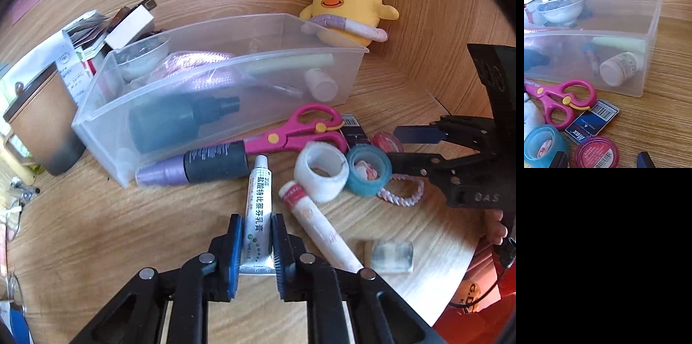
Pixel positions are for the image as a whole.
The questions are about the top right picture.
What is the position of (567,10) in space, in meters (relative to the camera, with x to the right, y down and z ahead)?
(-0.077, -0.150, 0.297)

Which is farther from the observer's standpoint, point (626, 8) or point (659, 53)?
point (626, 8)

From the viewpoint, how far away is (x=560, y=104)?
163 mm

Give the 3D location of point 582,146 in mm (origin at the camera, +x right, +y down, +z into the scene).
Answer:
(-21, 50, 125)

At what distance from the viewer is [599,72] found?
0.166 metres

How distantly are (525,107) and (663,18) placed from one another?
334 mm

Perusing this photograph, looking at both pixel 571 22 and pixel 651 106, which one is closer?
pixel 651 106

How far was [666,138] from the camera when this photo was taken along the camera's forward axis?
13.3cm

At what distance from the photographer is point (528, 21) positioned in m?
0.294

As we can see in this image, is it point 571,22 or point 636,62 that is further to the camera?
point 571,22

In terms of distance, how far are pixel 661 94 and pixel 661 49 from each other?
97 mm

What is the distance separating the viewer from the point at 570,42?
0.483 ft

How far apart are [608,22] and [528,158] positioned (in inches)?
10.12

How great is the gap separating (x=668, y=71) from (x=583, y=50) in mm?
112

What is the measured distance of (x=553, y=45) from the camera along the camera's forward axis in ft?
0.517

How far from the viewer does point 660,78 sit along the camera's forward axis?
192 mm

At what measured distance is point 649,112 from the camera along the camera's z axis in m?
0.156
